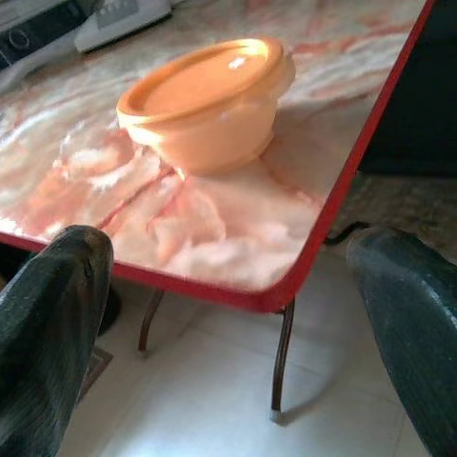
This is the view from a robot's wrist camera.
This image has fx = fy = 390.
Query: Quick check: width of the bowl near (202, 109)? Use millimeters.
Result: 110 millimeters or so.
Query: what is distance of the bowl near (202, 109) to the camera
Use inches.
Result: Roughly 8.7 inches.
